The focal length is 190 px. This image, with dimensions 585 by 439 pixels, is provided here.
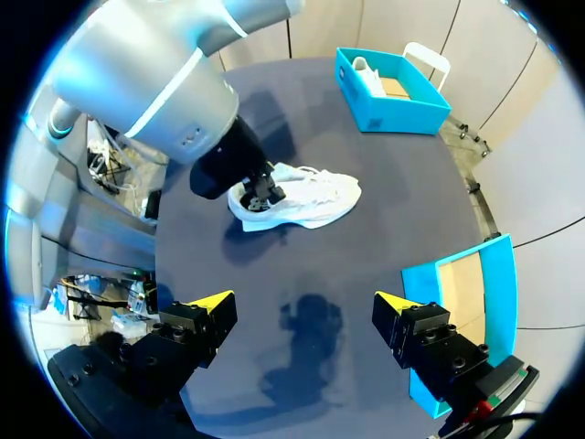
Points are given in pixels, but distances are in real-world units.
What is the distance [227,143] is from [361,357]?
47.3 cm

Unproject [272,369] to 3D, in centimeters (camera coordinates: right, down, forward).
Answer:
(-7.5, 33.0, 34.7)

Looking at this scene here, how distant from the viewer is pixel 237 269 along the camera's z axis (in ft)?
1.364

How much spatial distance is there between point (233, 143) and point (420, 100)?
0.729 metres

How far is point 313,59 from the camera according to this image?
677 millimetres

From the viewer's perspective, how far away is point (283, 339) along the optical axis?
1.210 ft

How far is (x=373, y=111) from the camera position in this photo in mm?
433

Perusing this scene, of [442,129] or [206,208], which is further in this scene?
[442,129]

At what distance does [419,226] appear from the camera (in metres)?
0.434

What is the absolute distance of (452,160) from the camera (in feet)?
1.624

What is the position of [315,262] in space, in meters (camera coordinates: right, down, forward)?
(0.023, 0.081, 0.418)

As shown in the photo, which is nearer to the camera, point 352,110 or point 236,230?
point 236,230

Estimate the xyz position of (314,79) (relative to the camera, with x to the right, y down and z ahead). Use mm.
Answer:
(38, -590, 615)

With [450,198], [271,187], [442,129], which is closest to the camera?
[271,187]

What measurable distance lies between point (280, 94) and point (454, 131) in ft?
7.075

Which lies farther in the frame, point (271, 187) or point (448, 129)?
point (448, 129)

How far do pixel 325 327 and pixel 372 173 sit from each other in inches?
15.69

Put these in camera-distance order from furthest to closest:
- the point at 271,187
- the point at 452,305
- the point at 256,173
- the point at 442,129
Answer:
the point at 442,129 > the point at 452,305 > the point at 271,187 > the point at 256,173

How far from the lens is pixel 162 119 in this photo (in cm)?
9.7

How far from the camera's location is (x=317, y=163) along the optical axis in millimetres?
490

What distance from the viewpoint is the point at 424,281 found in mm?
304

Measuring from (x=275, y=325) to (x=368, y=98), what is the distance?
59.6cm

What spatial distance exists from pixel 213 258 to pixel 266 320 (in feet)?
0.633
